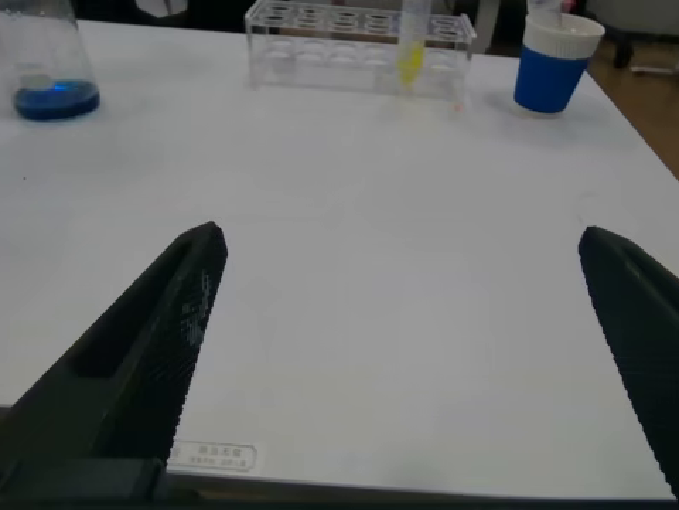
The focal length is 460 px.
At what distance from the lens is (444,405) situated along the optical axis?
0.798 ft

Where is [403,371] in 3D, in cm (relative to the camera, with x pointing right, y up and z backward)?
(3.7, -6.6, -25.8)

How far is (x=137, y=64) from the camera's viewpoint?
551 mm

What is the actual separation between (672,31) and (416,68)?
3.629 meters

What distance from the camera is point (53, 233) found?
0.334 meters

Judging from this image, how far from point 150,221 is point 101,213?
1.53 inches

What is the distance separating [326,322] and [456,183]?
7.42 inches

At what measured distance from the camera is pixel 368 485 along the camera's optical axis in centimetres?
21.2

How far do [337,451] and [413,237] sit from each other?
0.560 ft

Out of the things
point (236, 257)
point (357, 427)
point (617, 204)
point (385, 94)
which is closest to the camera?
point (357, 427)

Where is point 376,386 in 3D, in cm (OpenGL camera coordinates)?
(2.1, -7.2, -25.1)

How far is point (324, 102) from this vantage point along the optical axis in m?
0.496

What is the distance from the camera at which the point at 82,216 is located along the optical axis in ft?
1.145

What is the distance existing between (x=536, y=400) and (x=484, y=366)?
0.033 meters

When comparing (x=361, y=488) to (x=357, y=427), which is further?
(x=357, y=427)

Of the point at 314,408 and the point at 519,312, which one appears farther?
the point at 519,312

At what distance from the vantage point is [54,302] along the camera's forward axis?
0.289 metres

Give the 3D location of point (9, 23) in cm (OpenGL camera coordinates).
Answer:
(-26.4, 18.6, -38.5)

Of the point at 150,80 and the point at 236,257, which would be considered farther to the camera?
the point at 150,80

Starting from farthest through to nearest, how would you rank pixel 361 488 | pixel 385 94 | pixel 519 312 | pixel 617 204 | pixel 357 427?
1. pixel 385 94
2. pixel 617 204
3. pixel 519 312
4. pixel 357 427
5. pixel 361 488

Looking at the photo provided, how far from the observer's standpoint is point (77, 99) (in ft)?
1.452

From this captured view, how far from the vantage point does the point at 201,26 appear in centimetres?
106.6

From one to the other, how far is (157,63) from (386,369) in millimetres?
481
